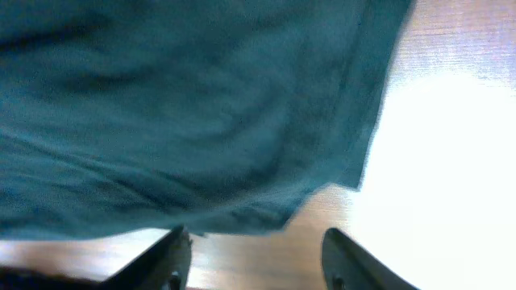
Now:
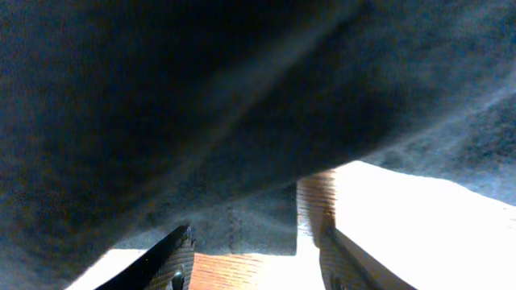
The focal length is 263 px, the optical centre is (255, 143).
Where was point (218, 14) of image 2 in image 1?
out of view
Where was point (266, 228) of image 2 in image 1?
[220, 76]
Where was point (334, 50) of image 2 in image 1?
out of view
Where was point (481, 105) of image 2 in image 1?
out of view
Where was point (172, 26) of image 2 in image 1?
out of view
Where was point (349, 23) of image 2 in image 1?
out of view
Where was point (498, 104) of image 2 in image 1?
out of view
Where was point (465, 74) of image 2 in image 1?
out of view
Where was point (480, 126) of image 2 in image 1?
out of view
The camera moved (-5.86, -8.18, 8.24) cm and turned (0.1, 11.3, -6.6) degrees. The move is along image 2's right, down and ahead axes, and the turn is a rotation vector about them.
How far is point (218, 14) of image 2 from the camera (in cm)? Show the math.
In image 1: out of view, so can't triangulate
Depth by eye ≈ 6.3 cm
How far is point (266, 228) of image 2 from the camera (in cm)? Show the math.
In image 1: (220, 76)
Lens distortion: small
With the camera's turn undone = (220, 76) rotated by (-0.1, -11.3, 6.6) degrees = (174, 67)
Shift in y = 67 − 228 = -161 px
Pixels from centre = 67 − 143 = -76 px
Depth = (focal length × move down − pixels from centre × move ahead) ÷ shift = (263 × (-8.18) − (-76) × 8.24) ÷ (-161) = (-2151.34 − (-626.24)) ÷ (-161) = -1525.1 ÷ (-161) = 9.5 cm
